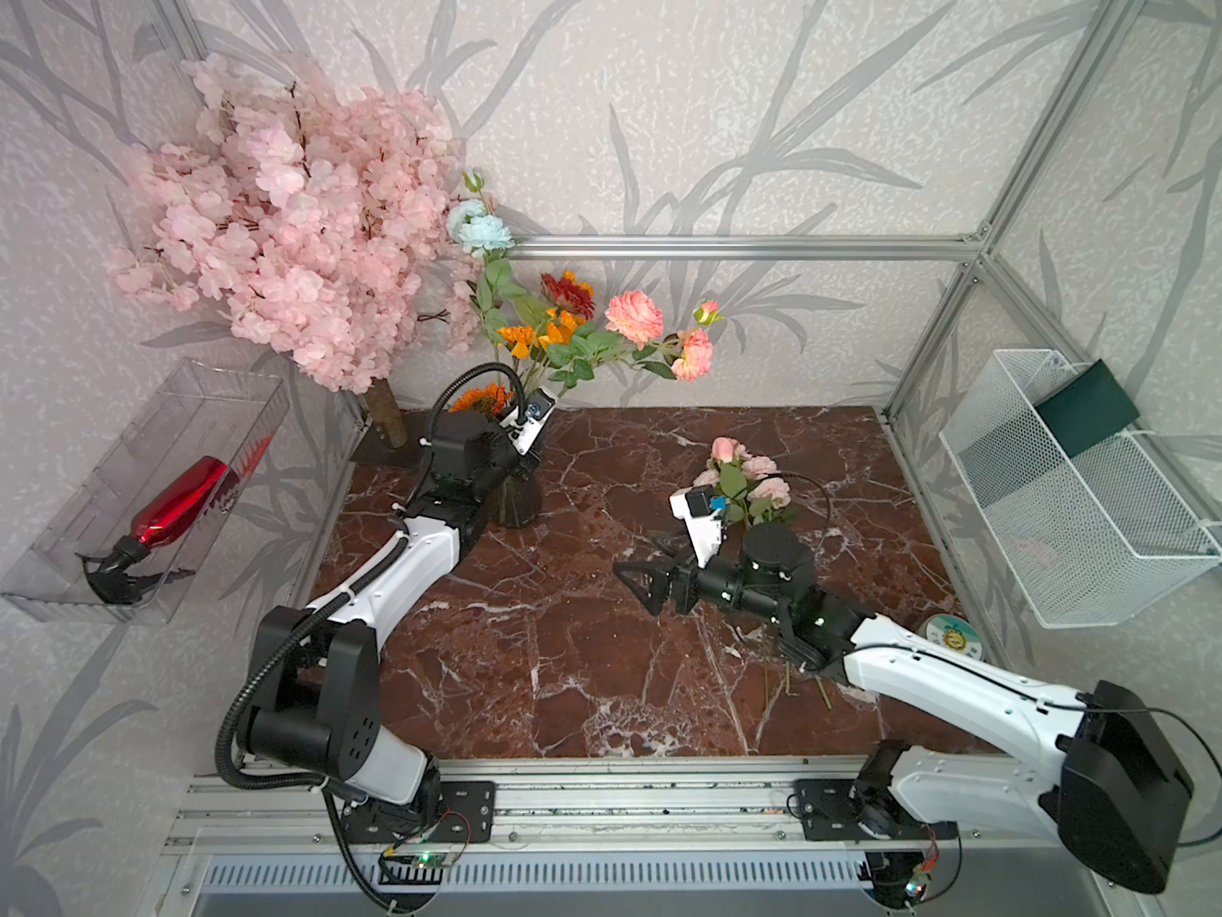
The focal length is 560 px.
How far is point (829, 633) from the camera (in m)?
0.578
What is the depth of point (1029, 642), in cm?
89.3
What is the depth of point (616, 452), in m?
1.169
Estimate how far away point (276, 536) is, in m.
0.981
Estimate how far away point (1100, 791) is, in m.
0.395
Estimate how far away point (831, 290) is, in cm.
106.5
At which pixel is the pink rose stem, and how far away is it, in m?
(724, 448), 1.047 m
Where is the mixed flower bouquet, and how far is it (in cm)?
(553, 336), 80.8 cm
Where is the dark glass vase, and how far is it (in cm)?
(515, 503), 100.7 cm
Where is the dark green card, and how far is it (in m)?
(1091, 407), 0.733 m
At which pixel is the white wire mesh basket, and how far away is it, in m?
(1105, 524), 0.614 m
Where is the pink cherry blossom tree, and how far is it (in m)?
(347, 267), 0.808 m
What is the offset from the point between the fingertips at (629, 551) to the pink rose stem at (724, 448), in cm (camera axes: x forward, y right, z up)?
31.5, 19.2, 14.0
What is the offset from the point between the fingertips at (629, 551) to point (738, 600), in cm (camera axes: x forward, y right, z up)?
-8.8, 12.0, -4.2
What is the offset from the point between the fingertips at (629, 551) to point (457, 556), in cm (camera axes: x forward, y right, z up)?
-10.2, -19.8, 1.1
